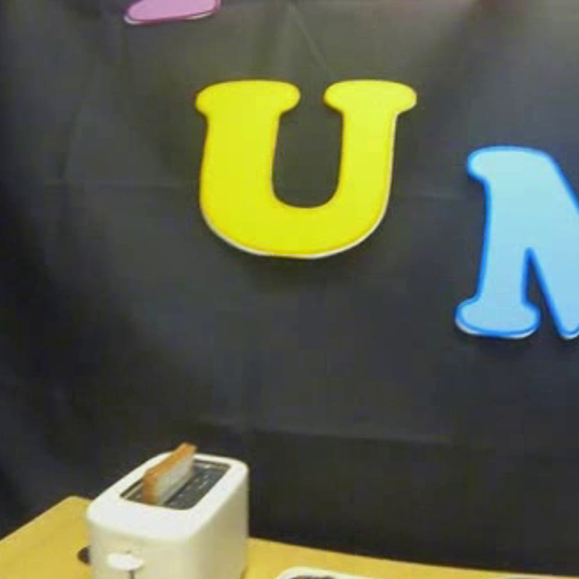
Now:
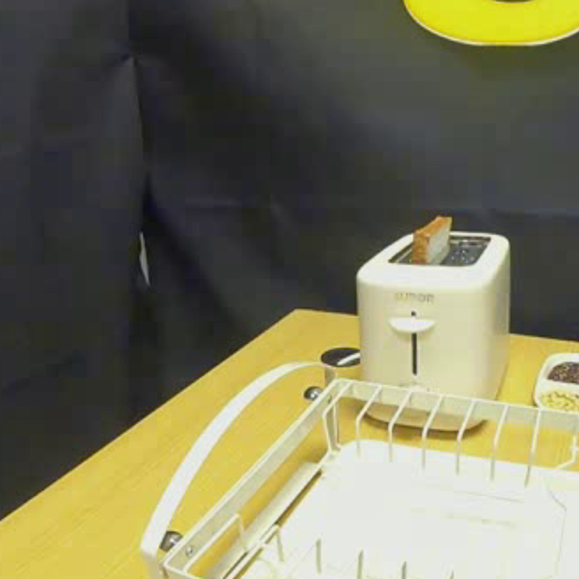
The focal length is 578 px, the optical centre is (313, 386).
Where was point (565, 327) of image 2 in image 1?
[313, 534]
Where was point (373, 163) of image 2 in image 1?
[145, 367]
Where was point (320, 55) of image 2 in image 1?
[114, 247]
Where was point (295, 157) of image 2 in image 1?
[76, 347]
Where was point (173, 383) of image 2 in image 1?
out of view
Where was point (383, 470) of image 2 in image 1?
out of view
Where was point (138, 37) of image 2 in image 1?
out of view
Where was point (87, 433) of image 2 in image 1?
out of view
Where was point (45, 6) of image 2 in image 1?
out of view
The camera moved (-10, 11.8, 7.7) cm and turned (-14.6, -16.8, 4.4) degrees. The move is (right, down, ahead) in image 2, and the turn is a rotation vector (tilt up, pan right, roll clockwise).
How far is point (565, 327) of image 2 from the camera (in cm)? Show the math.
Same point in image 1: (313, 534)
Lens distortion: too large to triangulate
Depth ≈ 76.4 cm
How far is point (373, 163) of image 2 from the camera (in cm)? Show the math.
Same point in image 1: (145, 367)
Lens distortion: too large to triangulate
Depth ≈ 76.9 cm
